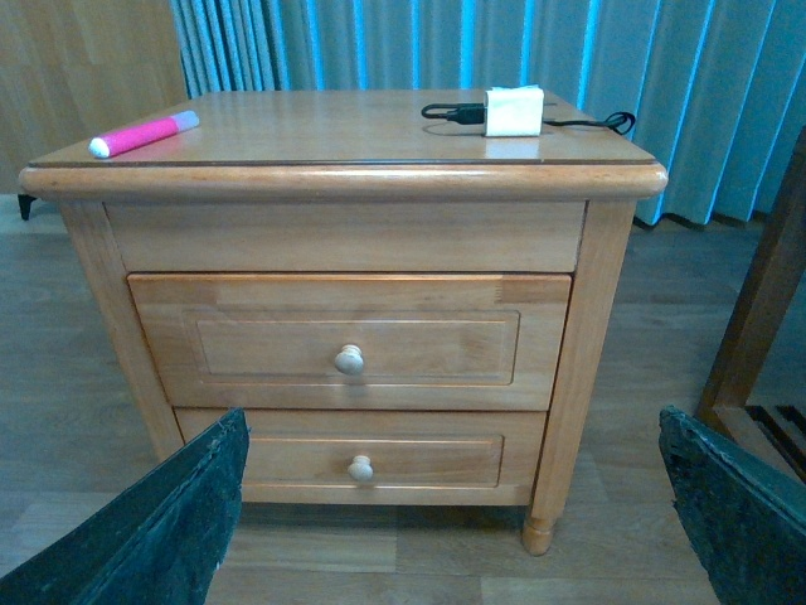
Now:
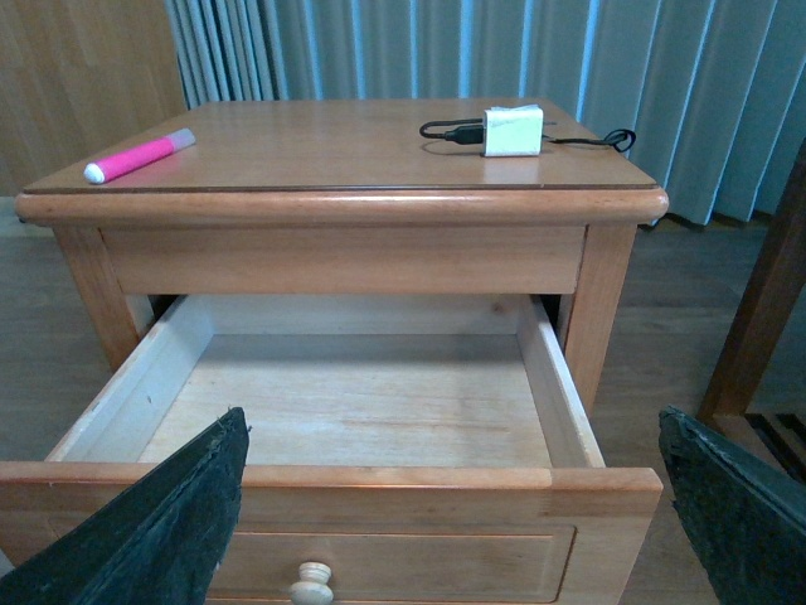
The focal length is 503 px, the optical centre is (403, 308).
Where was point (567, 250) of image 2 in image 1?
[567, 226]
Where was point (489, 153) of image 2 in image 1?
[490, 133]
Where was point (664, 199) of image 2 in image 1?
[663, 175]
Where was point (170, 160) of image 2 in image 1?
[174, 140]
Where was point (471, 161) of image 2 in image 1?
[472, 141]
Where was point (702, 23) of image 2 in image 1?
[701, 23]
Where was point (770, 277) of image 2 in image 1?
[769, 267]
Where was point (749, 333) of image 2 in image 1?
[749, 323]
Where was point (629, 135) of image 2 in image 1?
[628, 118]
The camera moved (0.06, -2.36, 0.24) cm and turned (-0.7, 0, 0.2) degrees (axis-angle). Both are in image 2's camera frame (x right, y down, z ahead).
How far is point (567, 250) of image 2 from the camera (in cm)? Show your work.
In image 1: (567, 226)
Lens distortion: small
With the camera's turn undone = (567, 226) rotated by (0.7, 0, -0.2) degrees = (567, 219)
Parallax in y = 219 - 250 = -31 px
Pixels from centre = 219 - 308 = -89 px
Depth = (focal length * move down - pixels from centre * move ahead) / parallax = (503 * (-2.36) - (-89) * 0.24) / (-31) = (-1187.08 - (-21.36)) / (-31) = -1165.72 / (-31) = 37.6 cm
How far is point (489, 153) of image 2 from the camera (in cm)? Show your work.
In image 1: (490, 133)
Lens distortion: small
With the camera's turn undone = (490, 133) rotated by (0.7, 0, -0.2) degrees = (490, 126)
Parallax in y = 126 - 153 = -27 px
Pixels from centre = 126 - 308 = -182 px
Depth = (focal length * move down - pixels from centre * move ahead) / parallax = (503 * (-2.36) - (-182) * 0.24) / (-27) = (-1187.08 - (-43.68)) / (-27) = -1143.4 / (-27) = 42.3 cm
